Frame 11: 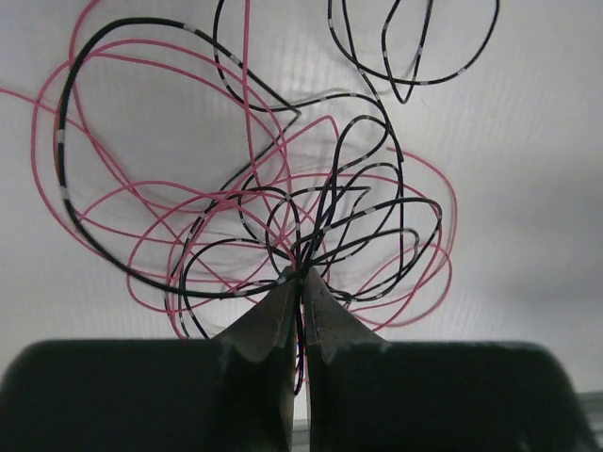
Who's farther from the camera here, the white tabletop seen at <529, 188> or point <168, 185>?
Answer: The white tabletop seen at <529, 188>
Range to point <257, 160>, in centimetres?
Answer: 16.6 cm
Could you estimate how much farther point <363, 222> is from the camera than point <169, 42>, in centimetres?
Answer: 4.8 cm
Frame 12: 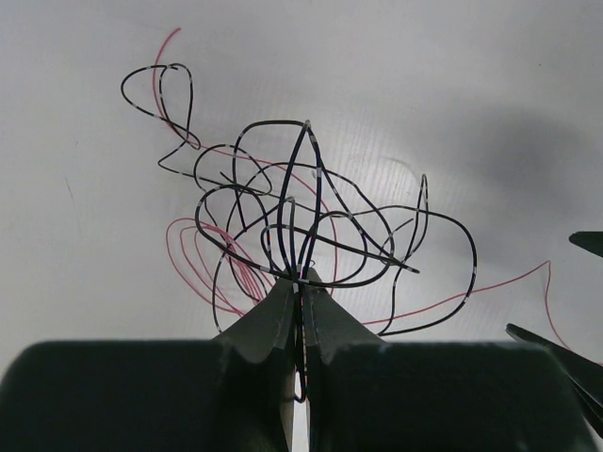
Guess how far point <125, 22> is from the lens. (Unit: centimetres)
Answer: 24.4 cm
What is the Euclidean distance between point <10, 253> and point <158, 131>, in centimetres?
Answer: 15.5 cm
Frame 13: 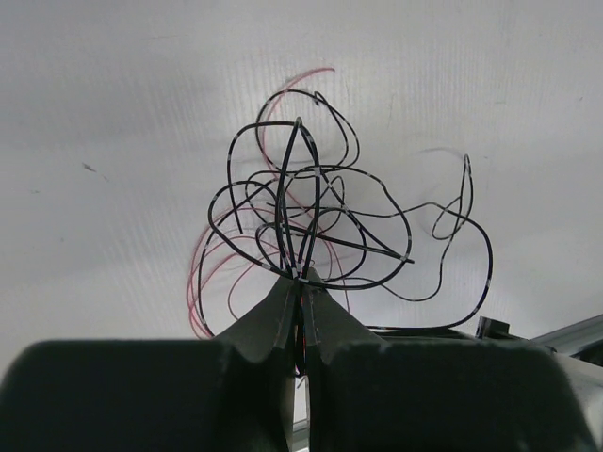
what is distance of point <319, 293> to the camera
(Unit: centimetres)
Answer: 11.2 cm
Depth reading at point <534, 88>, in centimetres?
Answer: 29.0 cm
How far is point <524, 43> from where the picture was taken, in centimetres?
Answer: 27.2 cm
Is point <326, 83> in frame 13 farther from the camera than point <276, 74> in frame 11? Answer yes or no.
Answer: Yes
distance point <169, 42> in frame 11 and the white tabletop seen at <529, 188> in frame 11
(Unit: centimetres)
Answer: 19.8 cm
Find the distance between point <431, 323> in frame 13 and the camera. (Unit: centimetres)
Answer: 35.5 cm
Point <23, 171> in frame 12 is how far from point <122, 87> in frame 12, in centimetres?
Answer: 9.9 cm
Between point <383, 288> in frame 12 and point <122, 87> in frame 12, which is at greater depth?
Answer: Point <383, 288> in frame 12
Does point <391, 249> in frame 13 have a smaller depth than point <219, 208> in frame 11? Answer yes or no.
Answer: No
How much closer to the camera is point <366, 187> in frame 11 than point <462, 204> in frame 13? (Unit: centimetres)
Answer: 13.0 cm
